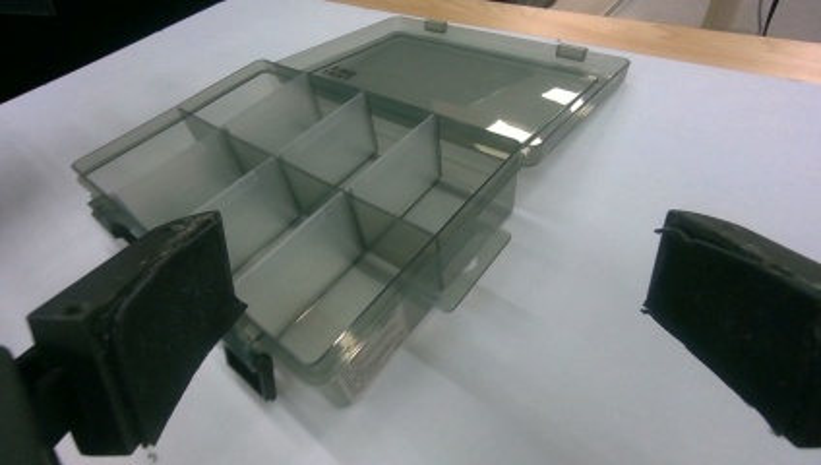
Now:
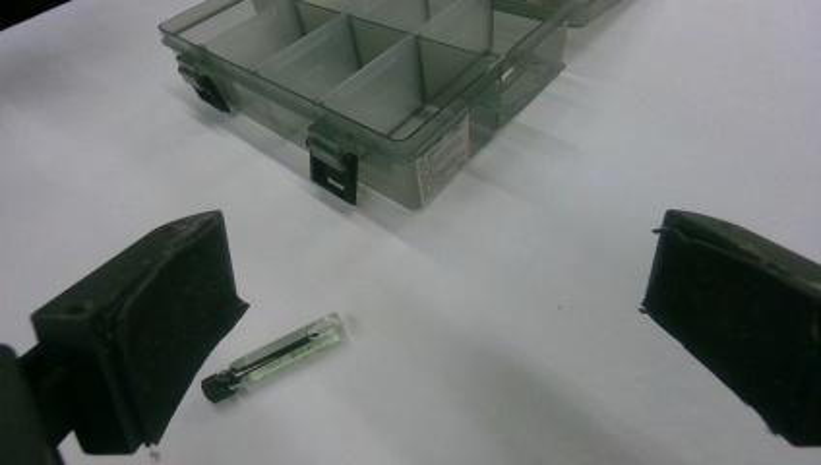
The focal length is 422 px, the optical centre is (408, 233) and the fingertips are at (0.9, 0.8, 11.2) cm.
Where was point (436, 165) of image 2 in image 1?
[365, 362]
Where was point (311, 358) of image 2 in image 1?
out of view
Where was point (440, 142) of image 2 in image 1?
[367, 340]
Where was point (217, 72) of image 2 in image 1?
[133, 222]
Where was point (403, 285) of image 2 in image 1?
out of view
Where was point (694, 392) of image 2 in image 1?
out of view
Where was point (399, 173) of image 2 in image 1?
[317, 388]
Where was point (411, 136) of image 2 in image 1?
[323, 357]
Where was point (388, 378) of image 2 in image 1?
out of view
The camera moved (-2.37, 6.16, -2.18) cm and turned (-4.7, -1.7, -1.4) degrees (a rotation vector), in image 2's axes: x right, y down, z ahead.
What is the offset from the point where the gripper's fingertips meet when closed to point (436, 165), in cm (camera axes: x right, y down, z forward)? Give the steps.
Match in image 1: (365, 362)
Lens distortion: small
Corrected for the turn = (365, 362) rotated by (4.7, 1.7, 1.4) degrees = (376, 324)
Parallax in y = 324 - 165 = 159 px
Pixels from centre = 324 - 233 = 91 px
Depth = (focal length × move down - pixels from centre × move ahead) / parallax = (422 × 6.16 - 91 × (-2.18)) / 159 = (2599.52 - (-198.38)) / 159 = 2797.9 / 159 = 17.6 cm
Right of the camera = (x - centre x) × depth / focal length = (436 - 408) × 17.6 / 422 = 1.2 cm
Down from the camera = (y - centre y) × depth / focal length = (165 - 233) × 17.6 / 422 = -2.8 cm
Offset = (right, down, depth) - fingertips = (1.2, -2.8, 17.6) - (0.9, 0.8, 11.2) = (0.3, -3.6, 6.4) cm
Between the fingers? no
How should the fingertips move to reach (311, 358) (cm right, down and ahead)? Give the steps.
Match in image 1: out of view, so can't triangulate
Depth by eye ≈ 15.1 cm
Right of the camera = (x - centre x) × depth / focal length = (311 - 408) × 15.1 / 422 = -3.5 cm
Down from the camera = (y - centre y) × depth / focal length = (358 - 233) × 15.1 / 422 = 4.5 cm
Offset = (right, down, depth) - fingertips = (-3.5, 4.5, 15.1) - (0.9, 0.8, 11.2) = (-4.4, 3.7, 3.9) cm
Between the fingers? no
